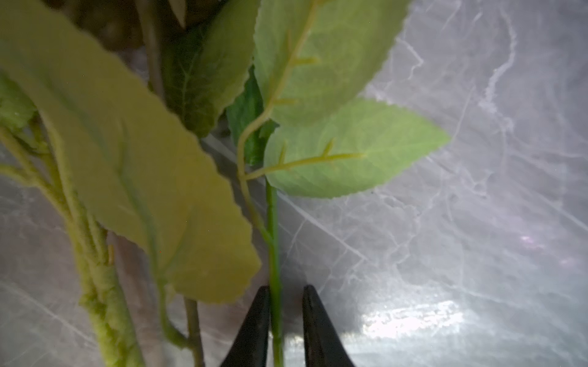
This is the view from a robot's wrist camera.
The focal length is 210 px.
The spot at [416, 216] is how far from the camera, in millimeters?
About 93 mm.
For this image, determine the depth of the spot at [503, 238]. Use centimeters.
About 9.0 cm.
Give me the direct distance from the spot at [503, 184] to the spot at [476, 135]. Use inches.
About 0.9 in.
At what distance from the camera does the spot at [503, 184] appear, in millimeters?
About 90 mm.
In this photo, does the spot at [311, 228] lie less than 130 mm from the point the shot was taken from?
Yes.
